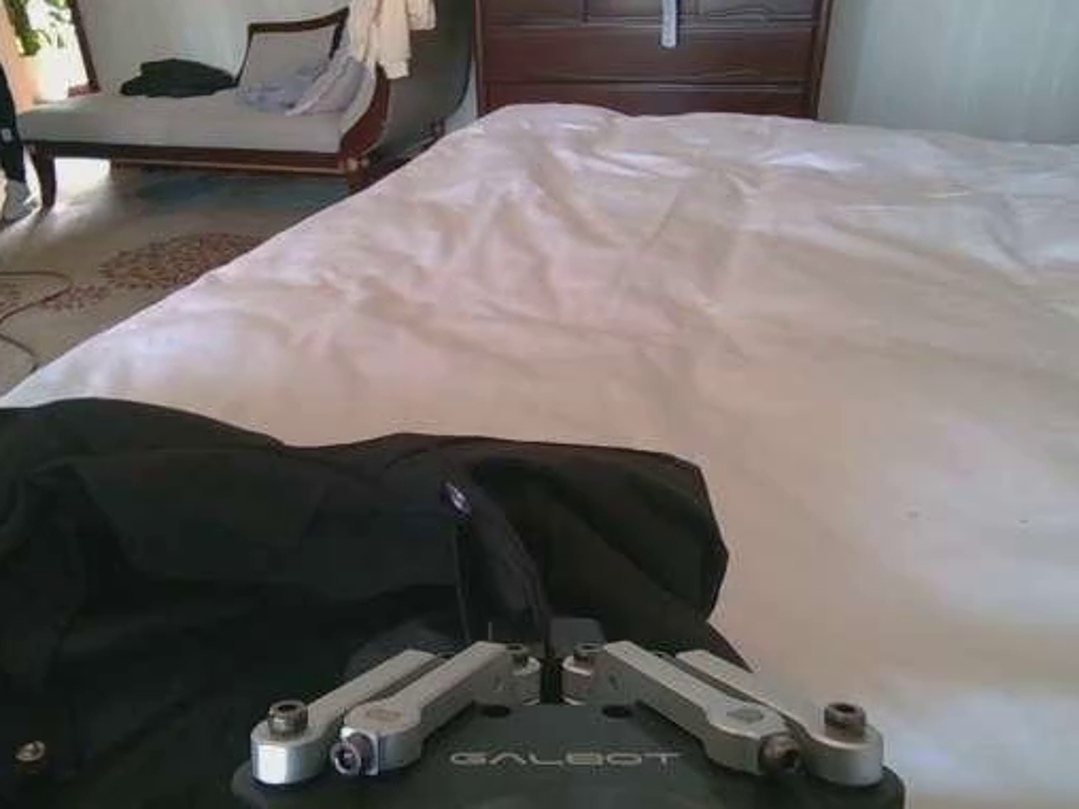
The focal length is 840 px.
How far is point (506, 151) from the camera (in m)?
1.223
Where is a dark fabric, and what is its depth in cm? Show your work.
Position in the image: (168, 79)
Edges: (130, 78), (234, 78)
Size in pixels = 234 - 130 = 104 px
True size: about 45.3 cm
Distance from the camera = focal length * true size / size in pixels = 840 * 45.3 / 104 = 365.9 cm
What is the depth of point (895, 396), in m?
0.553
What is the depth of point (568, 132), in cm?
134.1
